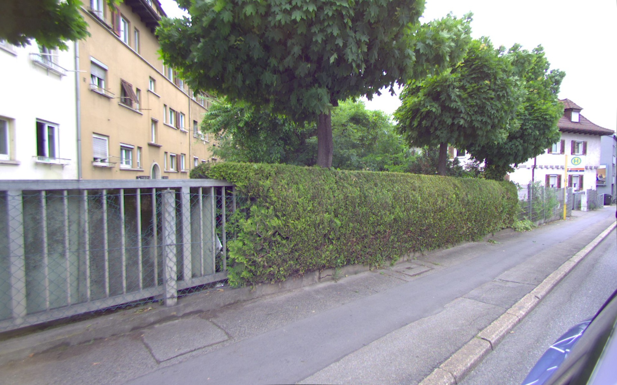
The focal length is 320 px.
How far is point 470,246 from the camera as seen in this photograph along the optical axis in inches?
295

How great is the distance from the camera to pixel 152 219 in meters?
3.16

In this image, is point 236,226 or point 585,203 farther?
point 585,203

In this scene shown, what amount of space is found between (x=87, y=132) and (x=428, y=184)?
12751 mm

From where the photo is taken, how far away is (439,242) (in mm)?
6840

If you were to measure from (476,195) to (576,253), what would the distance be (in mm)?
2466

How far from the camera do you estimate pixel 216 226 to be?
3650 mm

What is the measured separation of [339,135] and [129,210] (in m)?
10.8

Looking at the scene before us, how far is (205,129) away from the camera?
41.7 feet

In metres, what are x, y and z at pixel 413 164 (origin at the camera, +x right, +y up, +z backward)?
(4.53, 0.99, -13.27)

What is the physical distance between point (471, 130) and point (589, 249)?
4.35m

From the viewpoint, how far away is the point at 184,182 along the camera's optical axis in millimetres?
3276

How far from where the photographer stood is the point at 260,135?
12842mm

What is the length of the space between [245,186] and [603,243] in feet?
37.7

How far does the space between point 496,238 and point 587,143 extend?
2825cm

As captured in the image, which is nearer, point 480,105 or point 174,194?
point 174,194

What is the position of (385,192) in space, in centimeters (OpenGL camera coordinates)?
(134, -6, -529)

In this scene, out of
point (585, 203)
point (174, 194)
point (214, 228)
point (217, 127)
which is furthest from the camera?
point (585, 203)

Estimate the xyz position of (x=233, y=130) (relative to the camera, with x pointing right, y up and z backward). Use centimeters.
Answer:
(-259, 206, -1160)

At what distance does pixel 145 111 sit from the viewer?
17.6 metres

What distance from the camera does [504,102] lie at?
6854mm

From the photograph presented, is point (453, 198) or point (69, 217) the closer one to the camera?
point (69, 217)

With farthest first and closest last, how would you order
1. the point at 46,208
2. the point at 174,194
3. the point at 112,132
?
the point at 112,132 → the point at 174,194 → the point at 46,208
